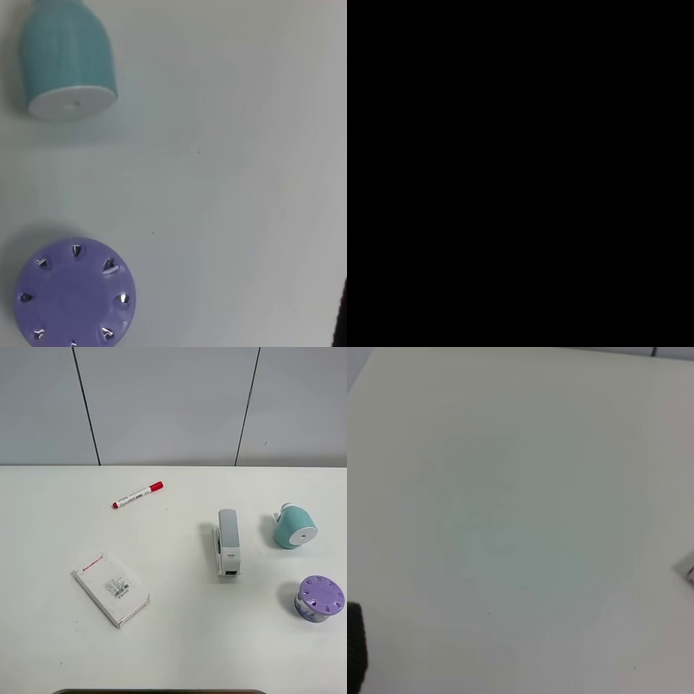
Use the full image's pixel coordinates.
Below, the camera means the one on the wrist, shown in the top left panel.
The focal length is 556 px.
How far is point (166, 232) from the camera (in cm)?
41.3
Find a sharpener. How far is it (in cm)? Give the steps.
Pixel: (67, 53)
Edges: (18, 54), (109, 41)
Span in pixels = sqrt((109 - 18)^2 + (54 - 41)^2) = 92 px
Real span ≈ 5.9 cm
Depth = focal length * real span / span in pixels = 556 * 5.9 / 92 = 35.7 cm
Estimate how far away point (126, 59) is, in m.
0.441
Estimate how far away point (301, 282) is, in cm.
41.0
